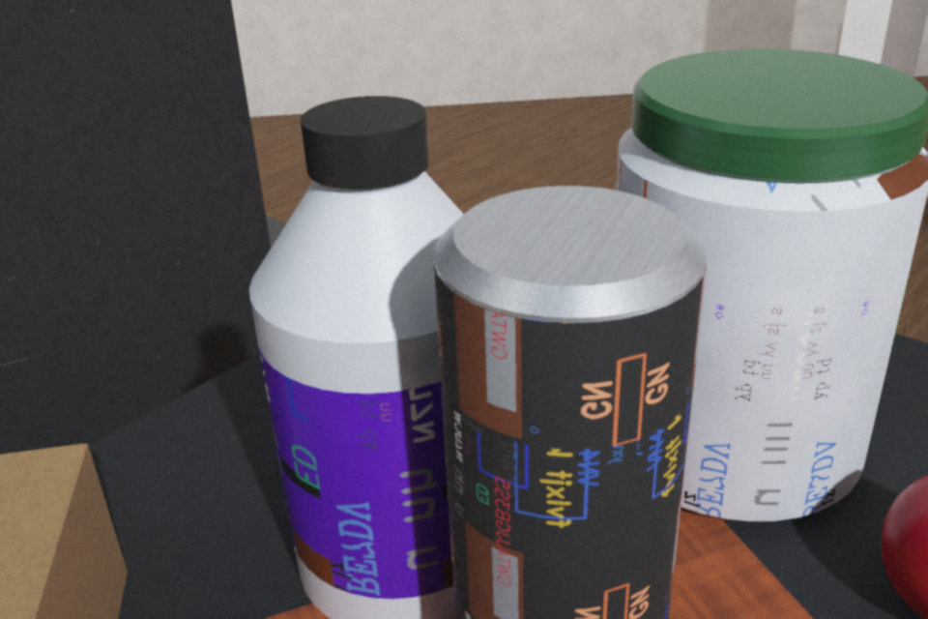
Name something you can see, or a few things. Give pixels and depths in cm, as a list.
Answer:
- jar (784, 258): 24.1 cm

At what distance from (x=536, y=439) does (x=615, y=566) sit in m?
0.037

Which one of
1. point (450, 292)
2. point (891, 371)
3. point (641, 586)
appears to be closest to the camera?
point (450, 292)

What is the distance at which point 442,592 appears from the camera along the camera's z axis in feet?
0.840

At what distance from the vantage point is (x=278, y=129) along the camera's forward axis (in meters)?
3.480

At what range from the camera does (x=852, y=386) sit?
26.7 cm

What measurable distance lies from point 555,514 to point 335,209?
8.8 centimetres

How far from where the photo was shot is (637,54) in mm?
3617

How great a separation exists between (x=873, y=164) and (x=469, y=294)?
0.129 metres

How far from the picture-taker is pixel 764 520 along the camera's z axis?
28.7cm

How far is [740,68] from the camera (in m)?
0.276

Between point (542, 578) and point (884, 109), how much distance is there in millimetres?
151

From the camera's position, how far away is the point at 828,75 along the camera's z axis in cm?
26.6

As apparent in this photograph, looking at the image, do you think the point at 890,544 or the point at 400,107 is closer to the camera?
the point at 400,107

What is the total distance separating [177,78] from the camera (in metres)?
0.609

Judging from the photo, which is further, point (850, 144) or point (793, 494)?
point (793, 494)

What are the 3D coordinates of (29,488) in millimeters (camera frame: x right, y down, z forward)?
(-115, 48, 243)

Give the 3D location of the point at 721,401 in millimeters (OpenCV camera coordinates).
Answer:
(76, 27, 268)
